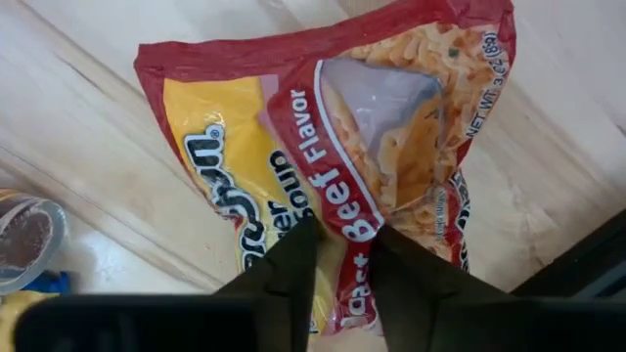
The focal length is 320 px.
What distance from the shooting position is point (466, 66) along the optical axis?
0.088 metres

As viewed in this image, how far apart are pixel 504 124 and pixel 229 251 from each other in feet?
0.453

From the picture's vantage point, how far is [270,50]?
0.282ft

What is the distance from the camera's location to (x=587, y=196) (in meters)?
0.144

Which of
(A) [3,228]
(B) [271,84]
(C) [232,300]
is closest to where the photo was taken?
(C) [232,300]

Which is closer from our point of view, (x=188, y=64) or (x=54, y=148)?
(x=188, y=64)

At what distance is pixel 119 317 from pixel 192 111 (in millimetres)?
66

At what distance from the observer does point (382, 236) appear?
3.56 inches

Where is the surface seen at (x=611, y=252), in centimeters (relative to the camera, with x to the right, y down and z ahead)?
(13.5, 3.4, 14.3)

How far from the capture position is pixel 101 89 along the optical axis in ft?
0.431

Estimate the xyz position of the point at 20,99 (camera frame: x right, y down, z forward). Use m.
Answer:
(-0.125, -0.033, 0.133)

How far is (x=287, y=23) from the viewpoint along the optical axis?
121 millimetres

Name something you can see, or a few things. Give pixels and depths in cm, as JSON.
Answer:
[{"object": "red beef-flavour ramen packet", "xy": [323, 147], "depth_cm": 8.4}]

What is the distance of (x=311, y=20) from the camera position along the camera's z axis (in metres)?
0.121

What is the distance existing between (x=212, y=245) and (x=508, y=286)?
0.152 meters

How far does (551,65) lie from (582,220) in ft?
0.250

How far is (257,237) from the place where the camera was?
0.335 feet

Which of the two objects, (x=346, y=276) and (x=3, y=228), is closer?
(x=346, y=276)
